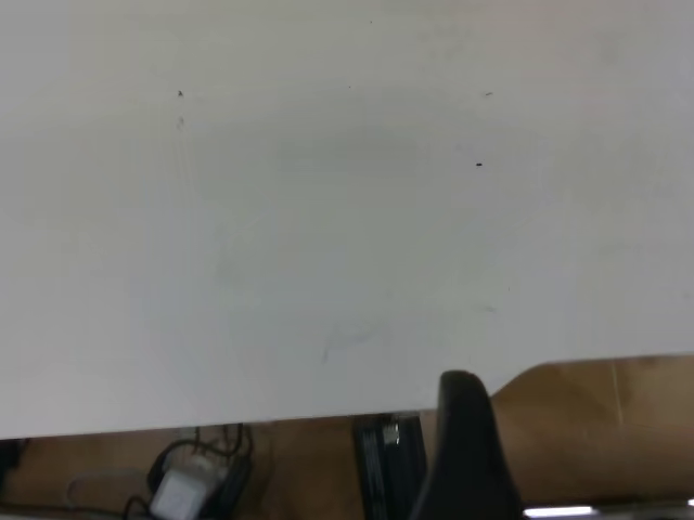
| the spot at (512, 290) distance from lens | 435mm. |
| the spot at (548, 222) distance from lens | 444mm. |
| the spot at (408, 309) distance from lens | 436mm. |
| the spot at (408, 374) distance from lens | 427mm. |
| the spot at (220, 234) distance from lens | 453mm. |
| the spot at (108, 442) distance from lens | 1292mm. |
